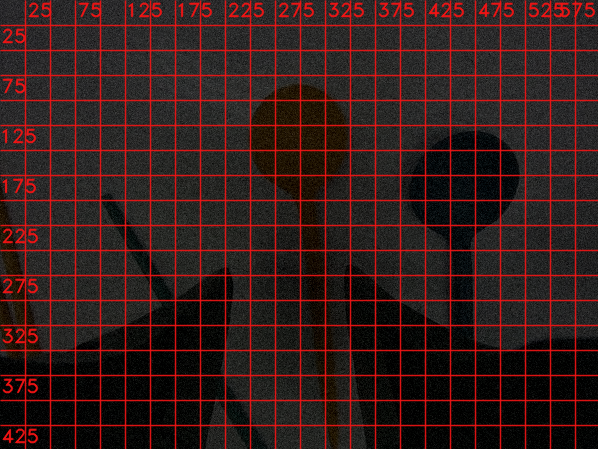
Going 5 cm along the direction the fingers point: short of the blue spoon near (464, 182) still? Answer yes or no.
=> No
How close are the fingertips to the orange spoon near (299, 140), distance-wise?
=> 5.5 cm
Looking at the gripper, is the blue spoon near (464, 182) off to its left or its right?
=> Right
